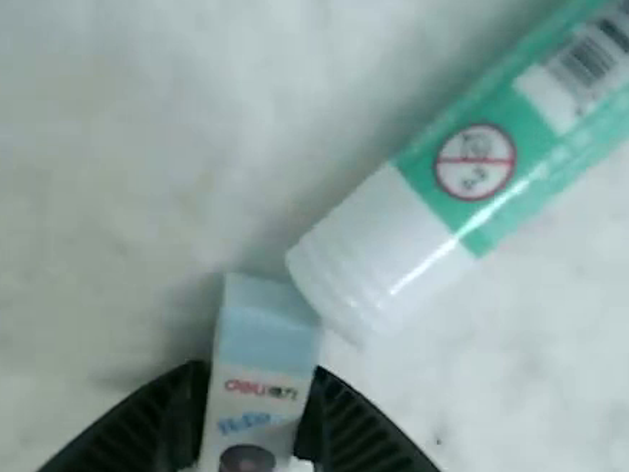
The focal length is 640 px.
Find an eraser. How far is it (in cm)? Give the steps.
Pixel: (248, 438)
Endpoints: (205, 426), (292, 439)
Span in the image = √((292 - 205)² + (439 - 426)²) = 88 px
Actual span ≈ 1.8 cm
Distance from the camera = focal length × actual span / span in the image = 640 × 1.8 / 88 = 13.1 cm
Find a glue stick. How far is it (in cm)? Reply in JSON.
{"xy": [480, 164], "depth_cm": 11.2}
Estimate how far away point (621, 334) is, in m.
0.15
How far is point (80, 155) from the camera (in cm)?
12.5
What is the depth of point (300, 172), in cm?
12.9
